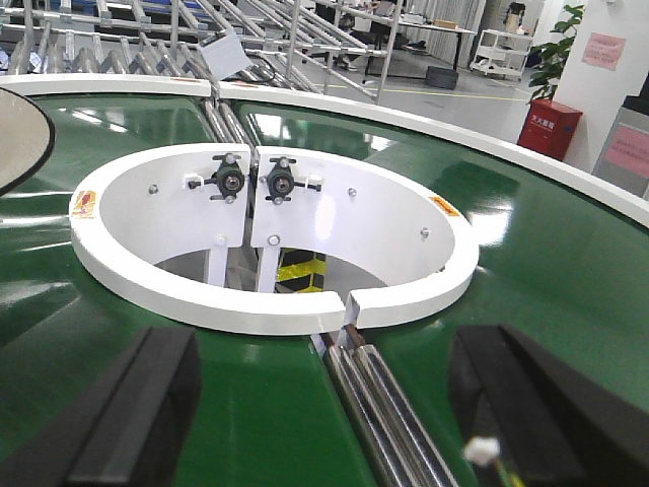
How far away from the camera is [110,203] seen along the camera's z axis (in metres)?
0.80

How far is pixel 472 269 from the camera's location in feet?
2.48

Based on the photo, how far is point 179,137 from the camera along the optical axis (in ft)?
3.91

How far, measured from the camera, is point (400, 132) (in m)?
1.52

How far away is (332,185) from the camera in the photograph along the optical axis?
3.647ft

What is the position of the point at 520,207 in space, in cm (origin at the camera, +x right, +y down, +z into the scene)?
(44.6, -4.5, 112.8)

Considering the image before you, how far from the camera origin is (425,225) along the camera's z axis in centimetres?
97.5

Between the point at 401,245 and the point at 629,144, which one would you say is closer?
the point at 401,245

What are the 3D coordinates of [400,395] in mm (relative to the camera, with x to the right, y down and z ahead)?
(87, 186, 557)

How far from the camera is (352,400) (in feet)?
1.78

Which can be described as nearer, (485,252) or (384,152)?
(485,252)

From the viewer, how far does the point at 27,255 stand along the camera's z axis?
2.225 feet

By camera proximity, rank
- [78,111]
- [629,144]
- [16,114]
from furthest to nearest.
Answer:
1. [629,144]
2. [78,111]
3. [16,114]

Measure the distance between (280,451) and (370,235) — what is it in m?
0.68

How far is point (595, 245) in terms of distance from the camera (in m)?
1.01

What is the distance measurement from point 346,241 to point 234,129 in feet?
1.45

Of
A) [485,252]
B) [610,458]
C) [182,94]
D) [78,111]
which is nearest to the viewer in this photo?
[610,458]

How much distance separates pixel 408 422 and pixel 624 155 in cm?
303.9

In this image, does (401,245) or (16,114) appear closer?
(16,114)

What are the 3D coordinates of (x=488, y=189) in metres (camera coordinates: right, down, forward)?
(0.399, -0.092, 1.203)

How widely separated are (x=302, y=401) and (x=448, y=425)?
6.14 inches

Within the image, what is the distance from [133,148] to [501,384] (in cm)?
109.1

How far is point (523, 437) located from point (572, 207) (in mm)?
1221
